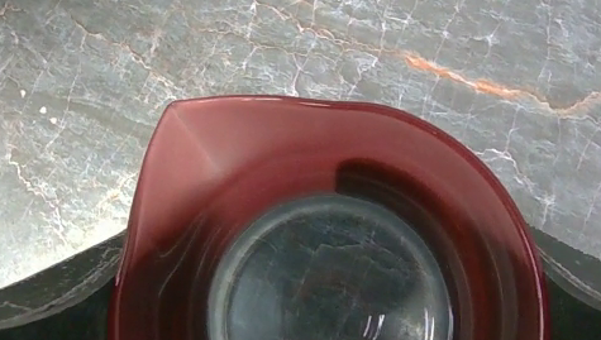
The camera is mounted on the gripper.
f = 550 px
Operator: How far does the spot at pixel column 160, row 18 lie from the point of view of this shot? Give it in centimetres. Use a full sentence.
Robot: In camera coordinates, the spot at pixel column 160, row 18 has a depth of 25.8 centimetres.
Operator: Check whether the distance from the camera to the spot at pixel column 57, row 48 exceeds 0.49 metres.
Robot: No.
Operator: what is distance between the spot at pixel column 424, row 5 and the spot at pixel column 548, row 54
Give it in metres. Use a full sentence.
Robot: The vector from the spot at pixel column 424, row 5 to the spot at pixel column 548, row 54 has a length of 0.062 metres.
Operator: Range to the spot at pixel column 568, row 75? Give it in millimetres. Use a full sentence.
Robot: Measured from the camera, the spot at pixel column 568, row 75 is 240 millimetres away.
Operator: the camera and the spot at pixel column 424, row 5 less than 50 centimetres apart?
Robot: Yes.
